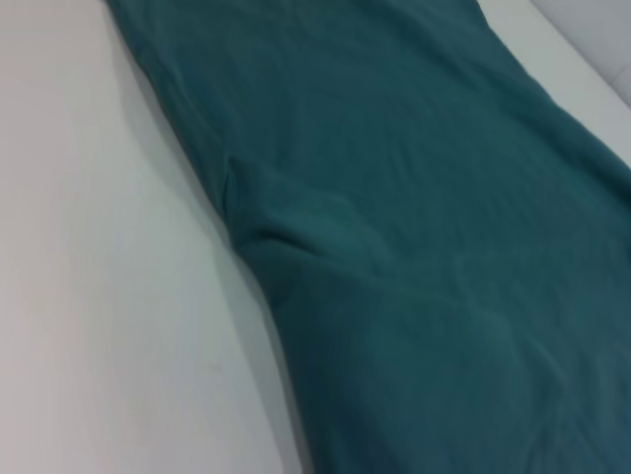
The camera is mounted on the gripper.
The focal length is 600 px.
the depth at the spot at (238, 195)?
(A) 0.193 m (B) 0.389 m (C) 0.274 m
C
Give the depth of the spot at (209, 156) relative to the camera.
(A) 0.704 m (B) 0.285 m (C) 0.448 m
B
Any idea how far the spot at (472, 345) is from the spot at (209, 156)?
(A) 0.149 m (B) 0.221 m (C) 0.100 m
A
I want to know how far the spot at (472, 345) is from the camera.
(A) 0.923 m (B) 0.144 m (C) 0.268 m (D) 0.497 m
C
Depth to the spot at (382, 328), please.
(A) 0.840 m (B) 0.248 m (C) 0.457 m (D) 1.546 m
B
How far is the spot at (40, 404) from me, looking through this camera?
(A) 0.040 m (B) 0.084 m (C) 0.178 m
C
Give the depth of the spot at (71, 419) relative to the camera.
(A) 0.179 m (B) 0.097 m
A
